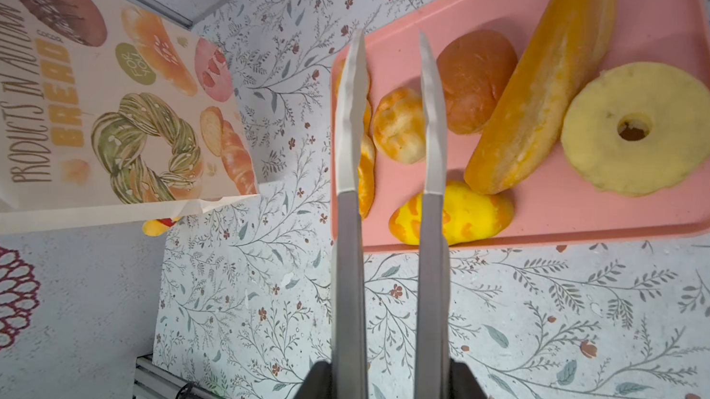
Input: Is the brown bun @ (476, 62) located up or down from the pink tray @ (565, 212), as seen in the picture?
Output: up
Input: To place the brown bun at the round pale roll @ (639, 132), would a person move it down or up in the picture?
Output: down
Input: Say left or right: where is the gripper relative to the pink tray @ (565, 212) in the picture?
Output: left
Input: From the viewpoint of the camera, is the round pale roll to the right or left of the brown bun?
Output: right
